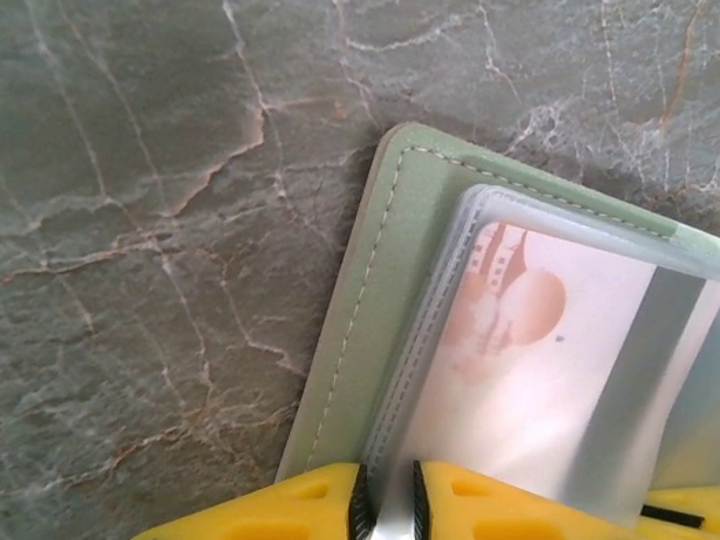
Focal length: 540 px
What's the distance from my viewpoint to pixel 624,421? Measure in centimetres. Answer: 10.4 centimetres from the camera.
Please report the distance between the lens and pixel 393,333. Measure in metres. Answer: Approximately 0.088 metres.
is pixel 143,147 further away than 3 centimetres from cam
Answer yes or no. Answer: yes
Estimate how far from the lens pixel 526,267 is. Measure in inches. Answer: I'd estimate 3.4 inches.
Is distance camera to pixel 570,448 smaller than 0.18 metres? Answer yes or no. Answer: yes
